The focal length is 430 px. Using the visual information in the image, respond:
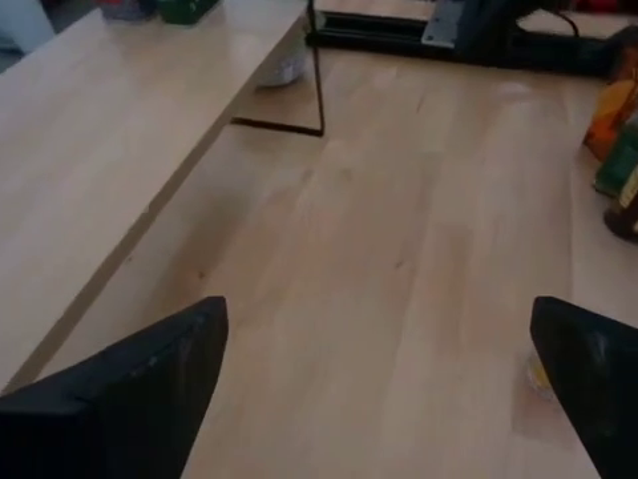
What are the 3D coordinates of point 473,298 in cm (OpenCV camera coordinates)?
(13.1, 5.0, 35.7)

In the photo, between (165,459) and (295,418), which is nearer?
(165,459)

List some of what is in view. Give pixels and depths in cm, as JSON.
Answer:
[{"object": "light wood shelf", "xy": [61, 147], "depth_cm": 28.5}]

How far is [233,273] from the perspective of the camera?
0.396 m

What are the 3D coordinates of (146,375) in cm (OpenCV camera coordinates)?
(-2.9, 2.3, 7.3)

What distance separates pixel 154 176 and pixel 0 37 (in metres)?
3.044

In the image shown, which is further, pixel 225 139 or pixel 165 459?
pixel 225 139

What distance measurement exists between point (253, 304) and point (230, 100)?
16.7 centimetres

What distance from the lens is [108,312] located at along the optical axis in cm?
38.2

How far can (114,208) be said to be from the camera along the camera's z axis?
244mm

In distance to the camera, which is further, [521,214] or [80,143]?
[521,214]

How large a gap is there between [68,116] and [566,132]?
1.626 feet

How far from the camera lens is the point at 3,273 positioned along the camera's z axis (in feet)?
0.722

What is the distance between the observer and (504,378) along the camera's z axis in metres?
0.311

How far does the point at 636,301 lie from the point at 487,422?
0.171 m

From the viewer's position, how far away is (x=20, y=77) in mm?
347

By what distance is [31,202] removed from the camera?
25.2 cm

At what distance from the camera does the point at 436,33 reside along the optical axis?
1.984 ft
